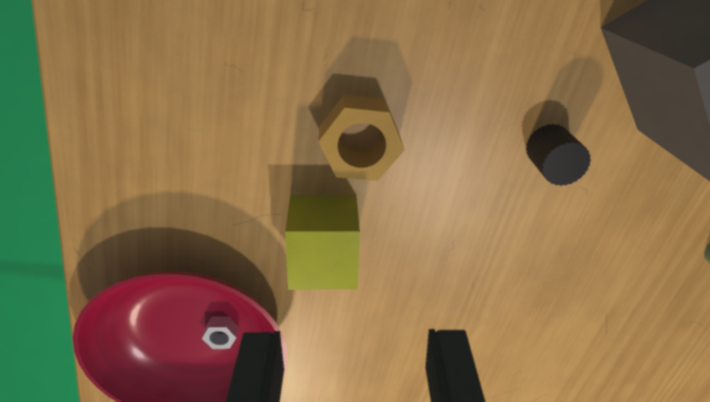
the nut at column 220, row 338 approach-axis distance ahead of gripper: 14.4 cm
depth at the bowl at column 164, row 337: 33.6 cm
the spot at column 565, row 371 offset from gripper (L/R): right: 16.2 cm
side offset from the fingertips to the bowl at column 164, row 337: left: 12.8 cm
